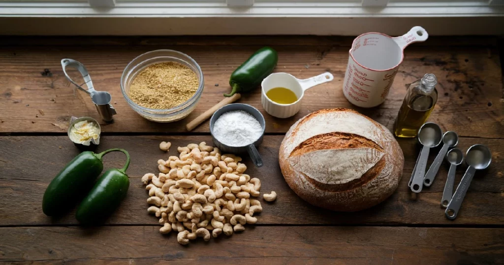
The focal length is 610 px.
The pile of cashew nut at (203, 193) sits 95 centimeters from the camera.
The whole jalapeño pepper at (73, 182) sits 93 centimeters from the camera.
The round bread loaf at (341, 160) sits 93 centimeters from the camera.
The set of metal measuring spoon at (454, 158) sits 100 centimeters from the camera.
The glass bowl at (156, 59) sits 109 centimeters from the camera.
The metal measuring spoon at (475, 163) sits 100 centimeters from the camera.
